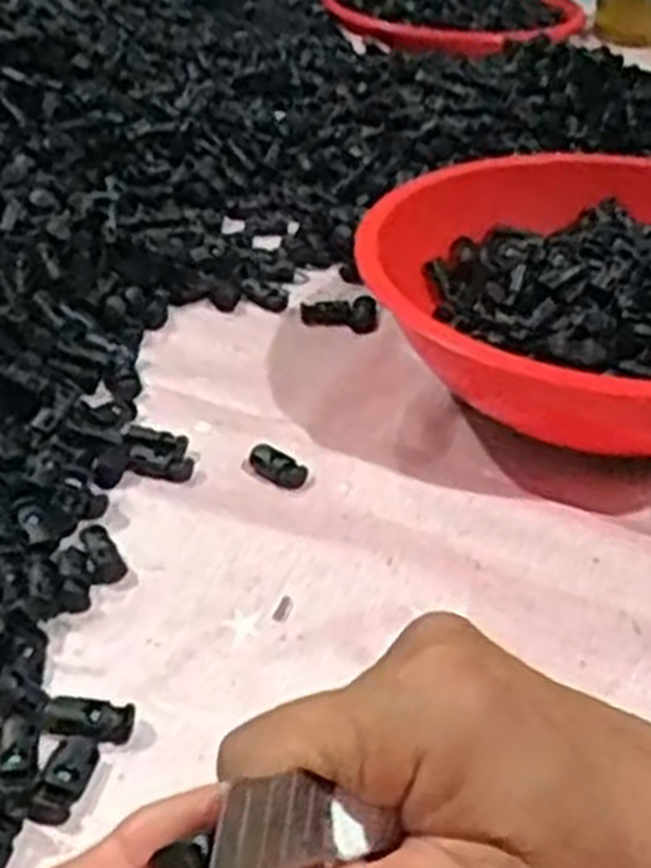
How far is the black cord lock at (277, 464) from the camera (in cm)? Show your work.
Opposite edges: (249, 452), (306, 482)
Real size ~ 2.9 cm
Size in pixels = sqrt((306 - 249)**2 + (482 - 452)**2) = 64 px
Focal length ~ 1110 px
Depth = focal length * real size / size in pixels = 1110 * 2.9 / 64 = 50.3 cm
